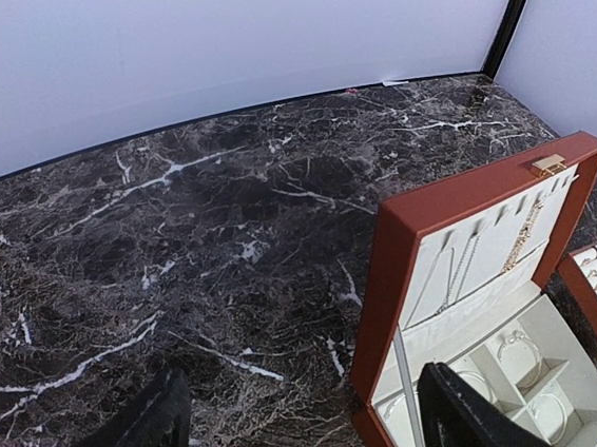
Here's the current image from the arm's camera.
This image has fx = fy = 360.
(1) To slide the box lid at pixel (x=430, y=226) toward the gold clasp, which way should I push it, left or right, from the camera's view? Answer in JSON.
Solution: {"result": "right"}
(2) Which way, right or left, would I slide the gripper in a photo edit to move it away from the box lid? Answer in JSON.
Solution: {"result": "left"}
(3) Which border of the image, right or left, is farther from the gold clasp? Answer in JSON.
Solution: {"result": "left"}
